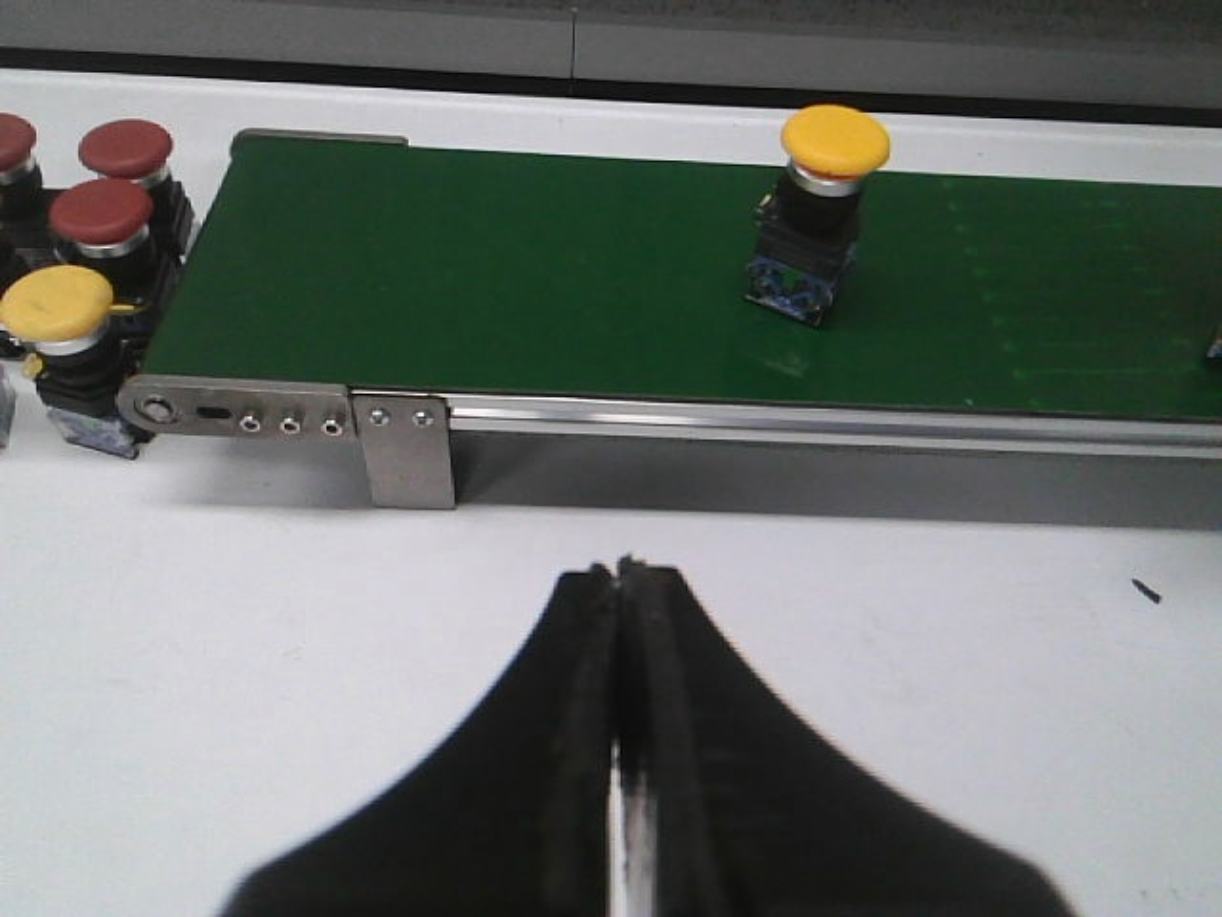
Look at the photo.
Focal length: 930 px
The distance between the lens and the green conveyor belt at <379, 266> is 38 centimeters.
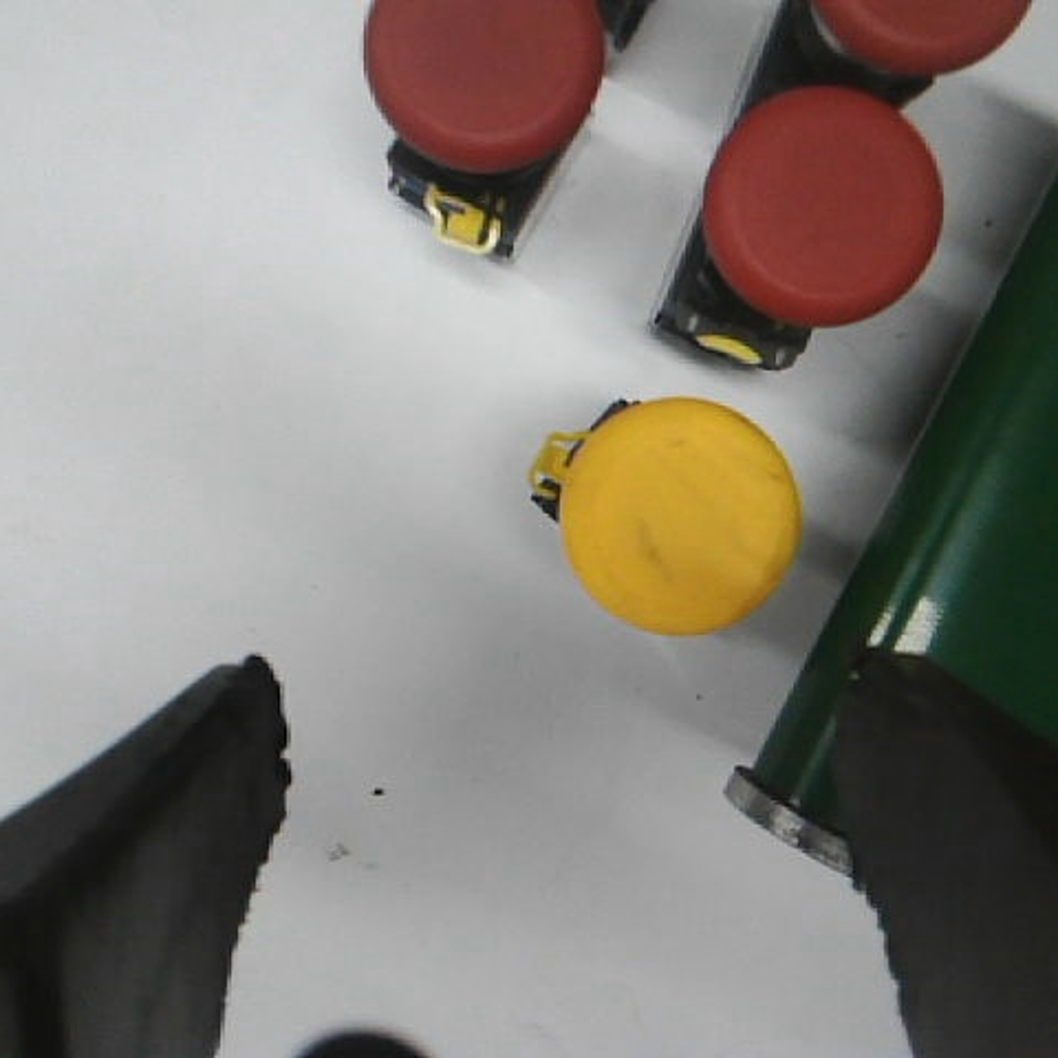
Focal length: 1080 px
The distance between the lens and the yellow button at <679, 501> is 17 centimeters.
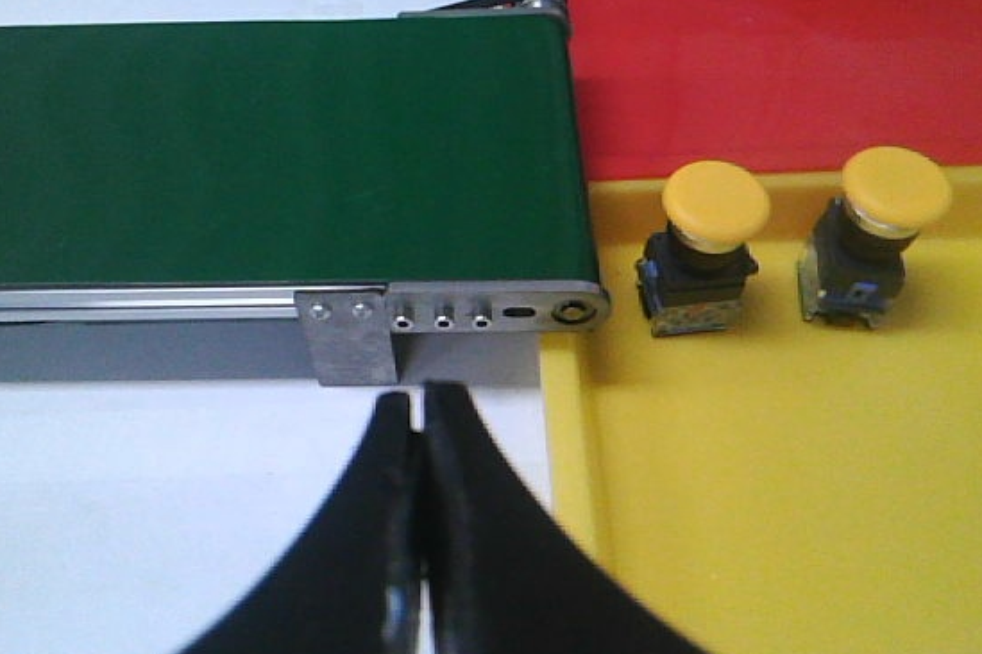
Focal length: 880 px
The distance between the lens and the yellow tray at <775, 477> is 33 centimeters.
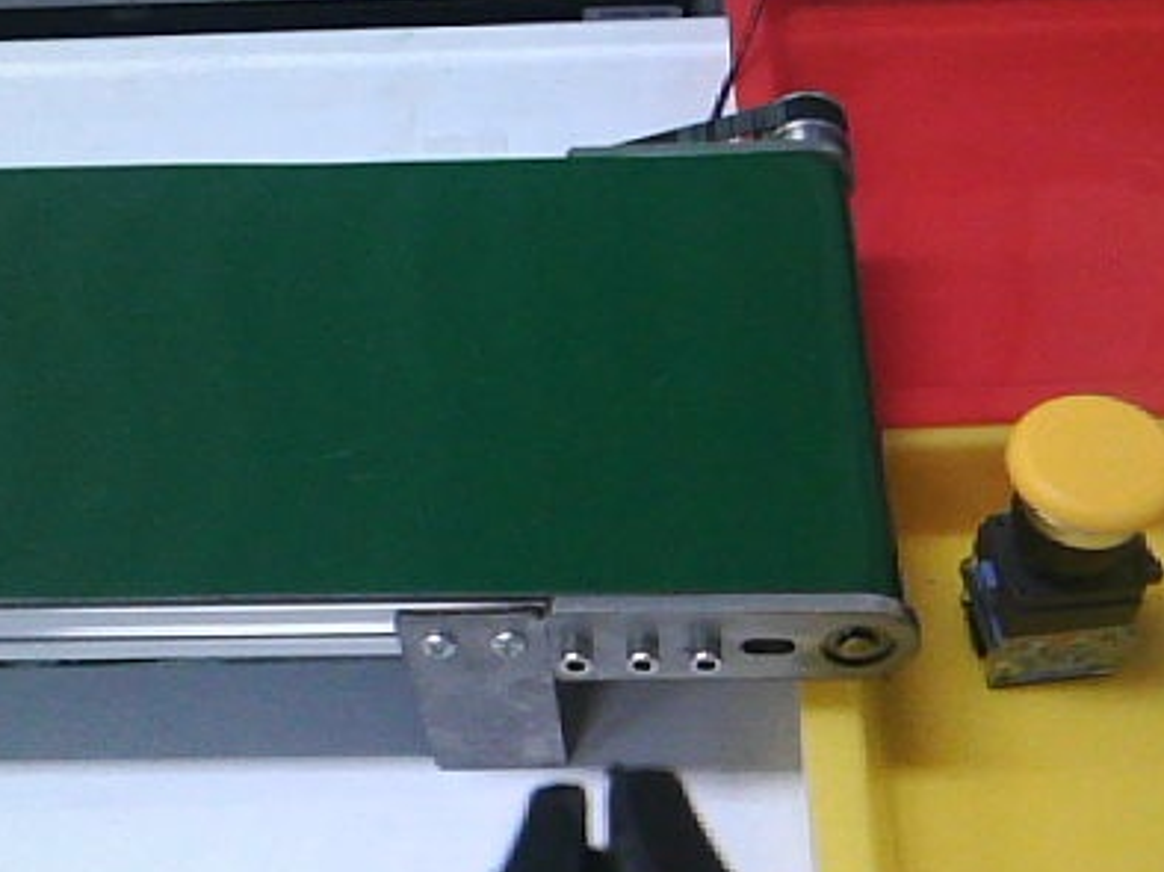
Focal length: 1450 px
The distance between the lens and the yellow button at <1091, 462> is 32 centimeters.
